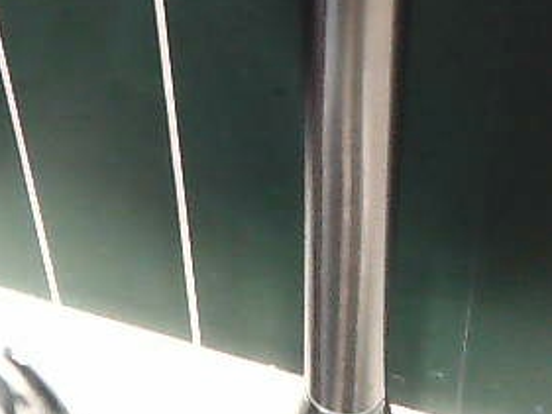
Between the surface at 364,318 and the surface at 85,207, the more distant from the lens is the surface at 85,207.
Between the surface at 492,326 and the surface at 535,14, the more distant from the lens is the surface at 492,326.
Between the surface at 48,154 and the surface at 474,275, the more distant from the lens is the surface at 48,154.
The distance from the camera to the surface at 97,171 comes out to 369 millimeters.
The real-world distance between the surface at 48,154 and the surface at 97,171 is approximately 24 millimeters.
